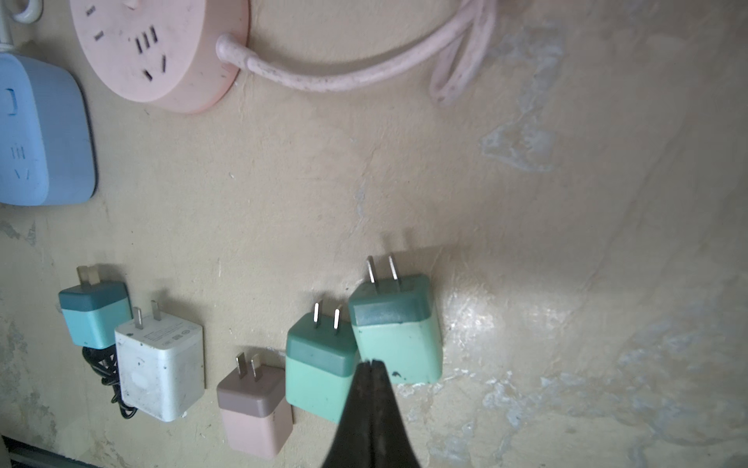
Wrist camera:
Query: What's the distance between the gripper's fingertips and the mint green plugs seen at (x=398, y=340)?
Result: 3.1 cm
